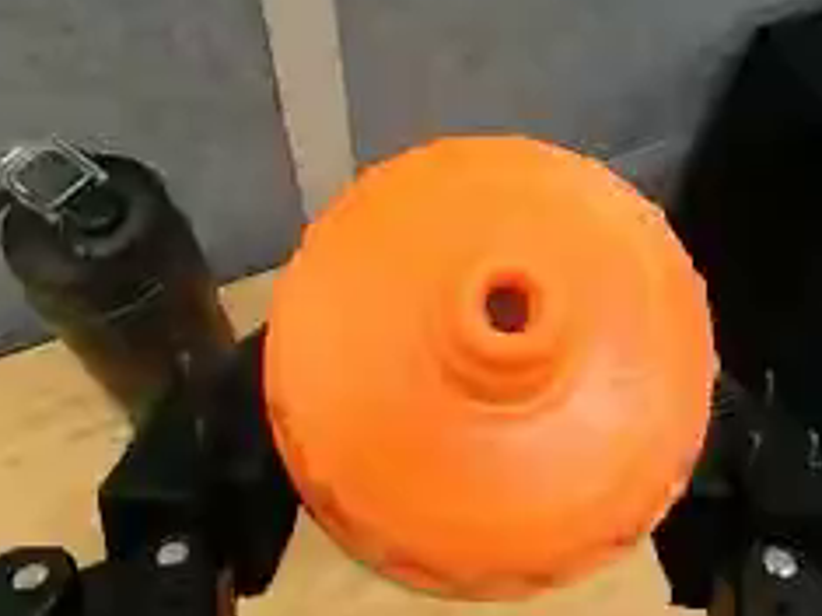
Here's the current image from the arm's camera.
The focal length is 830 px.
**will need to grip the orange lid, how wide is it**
0.064 m

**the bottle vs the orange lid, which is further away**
the bottle

